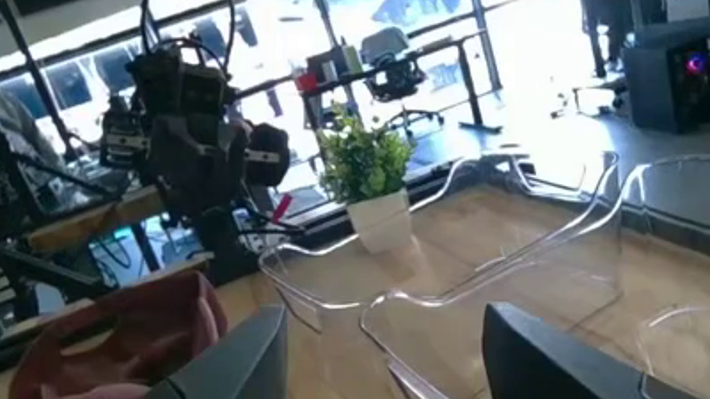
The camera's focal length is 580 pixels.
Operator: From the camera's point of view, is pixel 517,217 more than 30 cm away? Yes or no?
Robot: Yes
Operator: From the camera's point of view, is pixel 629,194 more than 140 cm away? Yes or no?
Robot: No
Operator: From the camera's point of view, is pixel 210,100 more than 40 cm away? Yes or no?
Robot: Yes
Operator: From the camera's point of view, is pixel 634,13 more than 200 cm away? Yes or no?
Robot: Yes
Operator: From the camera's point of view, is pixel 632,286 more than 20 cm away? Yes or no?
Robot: Yes
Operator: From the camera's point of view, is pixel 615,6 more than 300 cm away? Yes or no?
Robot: Yes
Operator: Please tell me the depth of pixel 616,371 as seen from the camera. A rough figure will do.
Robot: The distance from the camera to pixel 616,371 is 8 cm.
